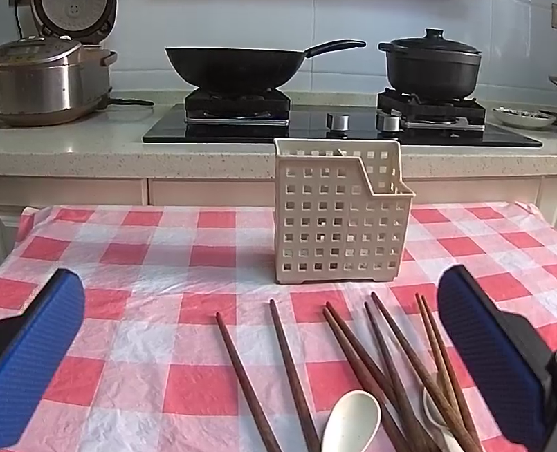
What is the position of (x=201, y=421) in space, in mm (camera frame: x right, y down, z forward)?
(-54, 146, 288)

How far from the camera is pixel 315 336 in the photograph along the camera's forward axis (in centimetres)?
38.9

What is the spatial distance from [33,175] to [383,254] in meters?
0.56

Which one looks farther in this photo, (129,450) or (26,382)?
(129,450)

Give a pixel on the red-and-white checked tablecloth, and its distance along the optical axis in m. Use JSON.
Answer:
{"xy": [160, 424], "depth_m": 0.280}

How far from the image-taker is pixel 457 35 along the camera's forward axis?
3.822 ft

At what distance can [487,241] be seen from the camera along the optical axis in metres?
0.58

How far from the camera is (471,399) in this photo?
30.2 centimetres

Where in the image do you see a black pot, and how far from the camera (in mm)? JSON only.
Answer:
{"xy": [430, 65], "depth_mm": 827}

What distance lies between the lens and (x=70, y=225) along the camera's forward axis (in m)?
0.58

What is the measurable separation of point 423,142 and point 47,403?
0.72m

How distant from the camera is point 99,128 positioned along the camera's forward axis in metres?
0.78

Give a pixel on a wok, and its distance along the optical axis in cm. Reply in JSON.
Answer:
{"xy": [236, 68], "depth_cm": 78.4}

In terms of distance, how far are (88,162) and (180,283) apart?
0.29 metres

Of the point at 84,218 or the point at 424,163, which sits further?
the point at 424,163

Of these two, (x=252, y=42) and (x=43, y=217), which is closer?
(x=43, y=217)

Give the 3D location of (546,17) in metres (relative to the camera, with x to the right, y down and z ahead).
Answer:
(0.969, -0.686, 1.161)

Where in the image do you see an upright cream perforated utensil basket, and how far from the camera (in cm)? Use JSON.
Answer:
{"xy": [340, 213], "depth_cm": 44.1}

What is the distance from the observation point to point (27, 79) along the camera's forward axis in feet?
2.39

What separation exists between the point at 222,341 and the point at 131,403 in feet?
0.35

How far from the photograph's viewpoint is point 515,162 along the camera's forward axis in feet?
2.27
